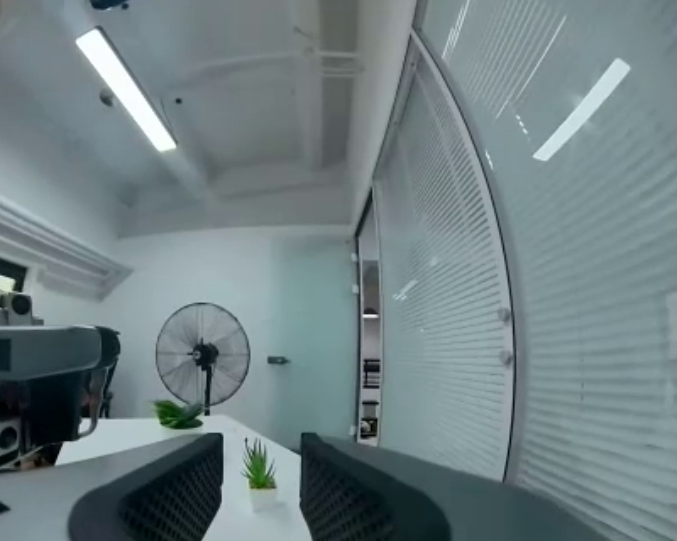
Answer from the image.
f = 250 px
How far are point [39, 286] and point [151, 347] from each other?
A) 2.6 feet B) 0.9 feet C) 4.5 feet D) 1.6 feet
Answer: C
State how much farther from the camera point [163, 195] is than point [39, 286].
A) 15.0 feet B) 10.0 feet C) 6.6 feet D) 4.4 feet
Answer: D
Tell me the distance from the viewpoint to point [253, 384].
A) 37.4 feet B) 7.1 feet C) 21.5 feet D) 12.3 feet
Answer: B
